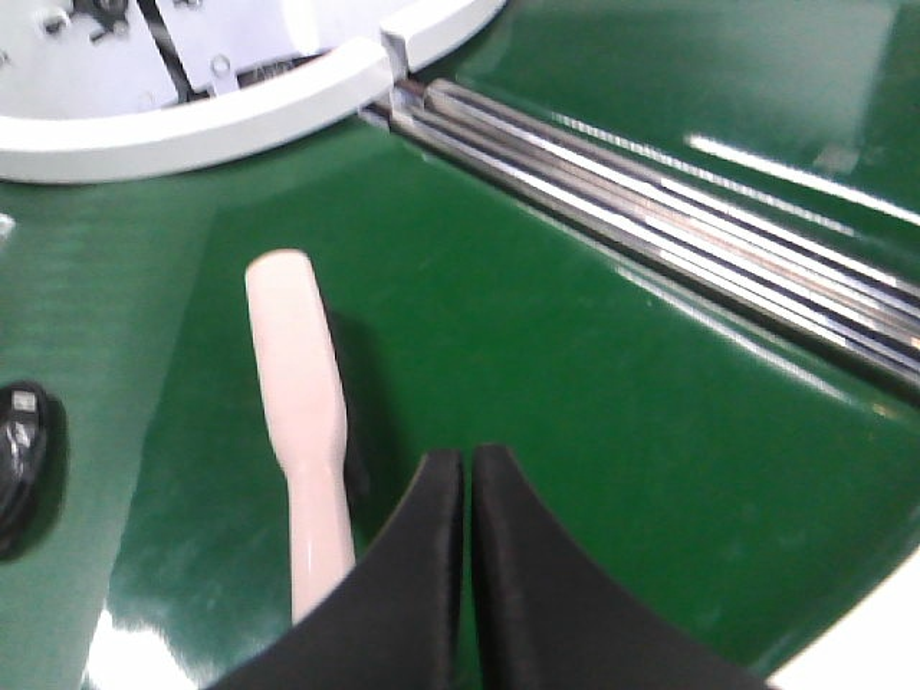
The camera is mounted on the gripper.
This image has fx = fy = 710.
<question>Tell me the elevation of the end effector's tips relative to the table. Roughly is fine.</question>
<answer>8 in</answer>
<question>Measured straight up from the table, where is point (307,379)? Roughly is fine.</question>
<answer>2 in</answer>
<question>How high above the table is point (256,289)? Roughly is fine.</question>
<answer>2 in</answer>
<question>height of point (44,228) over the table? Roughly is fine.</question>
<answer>0 in</answer>
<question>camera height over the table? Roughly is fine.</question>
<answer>13 in</answer>
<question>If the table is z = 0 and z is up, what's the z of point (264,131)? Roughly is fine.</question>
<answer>1 in</answer>
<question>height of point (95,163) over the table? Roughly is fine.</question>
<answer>1 in</answer>
